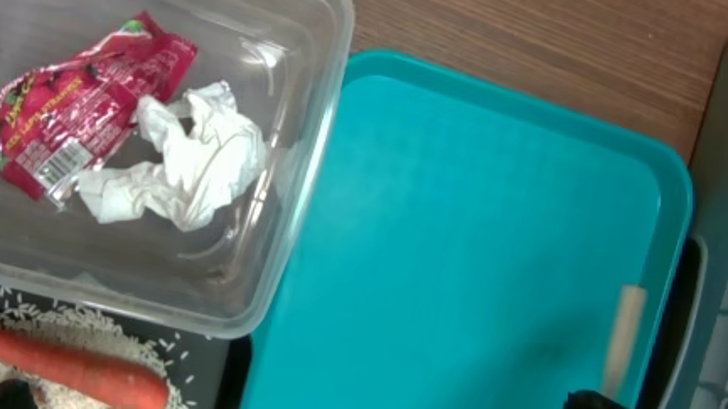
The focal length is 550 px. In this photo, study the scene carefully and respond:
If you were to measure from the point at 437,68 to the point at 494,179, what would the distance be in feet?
0.304

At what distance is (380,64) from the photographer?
1.225 ft

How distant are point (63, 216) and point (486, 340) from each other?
307mm

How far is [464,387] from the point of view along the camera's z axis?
1.355 ft

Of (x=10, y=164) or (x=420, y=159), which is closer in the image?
(x=10, y=164)

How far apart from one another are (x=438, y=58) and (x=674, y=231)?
0.226 meters

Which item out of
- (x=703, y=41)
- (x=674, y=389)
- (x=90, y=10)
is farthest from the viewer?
(x=703, y=41)

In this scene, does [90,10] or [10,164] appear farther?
[90,10]

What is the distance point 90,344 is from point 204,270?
0.087 meters

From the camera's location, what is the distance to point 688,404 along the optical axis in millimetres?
407

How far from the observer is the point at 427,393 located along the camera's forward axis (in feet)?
1.328

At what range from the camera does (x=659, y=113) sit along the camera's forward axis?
453 millimetres

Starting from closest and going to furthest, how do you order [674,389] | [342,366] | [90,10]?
[90,10]
[342,366]
[674,389]

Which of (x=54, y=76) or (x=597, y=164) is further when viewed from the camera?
(x=597, y=164)

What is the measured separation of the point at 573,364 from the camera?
438 millimetres

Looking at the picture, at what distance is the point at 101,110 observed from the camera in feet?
1.030

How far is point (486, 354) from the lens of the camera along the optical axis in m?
0.417

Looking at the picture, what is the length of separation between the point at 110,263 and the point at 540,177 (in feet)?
1.015

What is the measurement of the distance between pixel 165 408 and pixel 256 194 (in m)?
0.155

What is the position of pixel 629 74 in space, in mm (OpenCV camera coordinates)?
(200, -99, 443)

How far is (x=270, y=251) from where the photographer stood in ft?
0.900

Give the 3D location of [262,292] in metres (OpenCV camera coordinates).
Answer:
(-0.051, 0.044, 0.267)

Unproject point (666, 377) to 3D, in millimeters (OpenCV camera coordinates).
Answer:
(222, 129, 428)
